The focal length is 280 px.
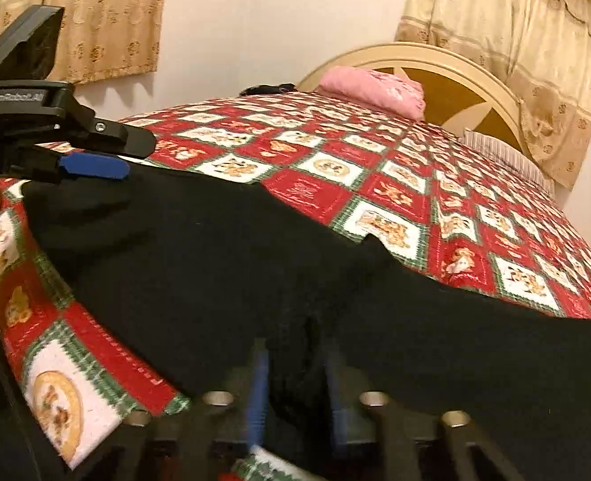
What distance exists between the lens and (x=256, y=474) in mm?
81

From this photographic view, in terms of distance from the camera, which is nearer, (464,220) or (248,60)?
(464,220)

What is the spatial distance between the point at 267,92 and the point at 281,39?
58.9cm

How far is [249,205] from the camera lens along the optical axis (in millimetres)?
212

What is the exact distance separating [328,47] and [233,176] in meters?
1.822

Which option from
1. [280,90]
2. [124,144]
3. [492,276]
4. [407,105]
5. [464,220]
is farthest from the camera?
[280,90]

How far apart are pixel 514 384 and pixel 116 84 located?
167.6 centimetres

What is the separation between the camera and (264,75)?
1846 mm

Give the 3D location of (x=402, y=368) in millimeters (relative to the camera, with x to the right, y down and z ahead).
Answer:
(53, 61, 117)

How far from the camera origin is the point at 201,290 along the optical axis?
146 millimetres

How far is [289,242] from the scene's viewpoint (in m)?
0.184

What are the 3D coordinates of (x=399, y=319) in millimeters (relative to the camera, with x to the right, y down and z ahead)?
(58, 43, 140)

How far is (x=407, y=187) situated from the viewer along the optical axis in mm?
367

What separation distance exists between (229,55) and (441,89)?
1456 mm

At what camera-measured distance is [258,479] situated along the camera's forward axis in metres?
0.079

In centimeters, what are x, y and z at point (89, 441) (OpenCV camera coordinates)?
(-9.4, 8.6, 7.1)

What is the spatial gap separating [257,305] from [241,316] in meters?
0.011

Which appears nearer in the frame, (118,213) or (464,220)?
(118,213)

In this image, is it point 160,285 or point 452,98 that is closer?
point 160,285

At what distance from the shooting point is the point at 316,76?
5.500 feet

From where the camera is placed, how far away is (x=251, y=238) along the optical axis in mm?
184

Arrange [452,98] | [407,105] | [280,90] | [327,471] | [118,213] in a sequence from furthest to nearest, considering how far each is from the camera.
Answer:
[280,90], [452,98], [407,105], [118,213], [327,471]

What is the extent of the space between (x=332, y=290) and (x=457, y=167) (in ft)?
2.158
